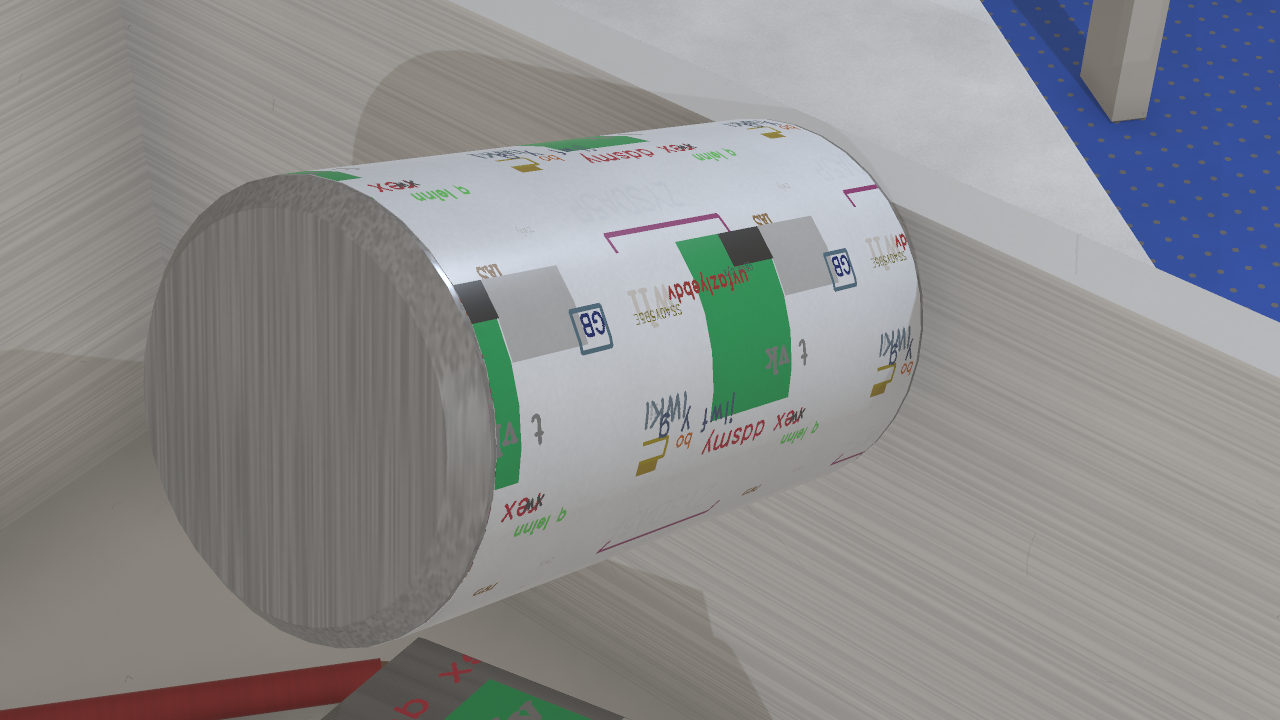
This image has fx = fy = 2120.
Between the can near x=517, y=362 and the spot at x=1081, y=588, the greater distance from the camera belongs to the spot at x=1081, y=588.
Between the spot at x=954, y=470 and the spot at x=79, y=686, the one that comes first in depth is the spot at x=954, y=470.
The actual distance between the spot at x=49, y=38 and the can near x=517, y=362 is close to 25 centimetres.
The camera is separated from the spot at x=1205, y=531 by 36 centimetres.
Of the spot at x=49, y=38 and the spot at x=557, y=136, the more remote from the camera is the spot at x=49, y=38.
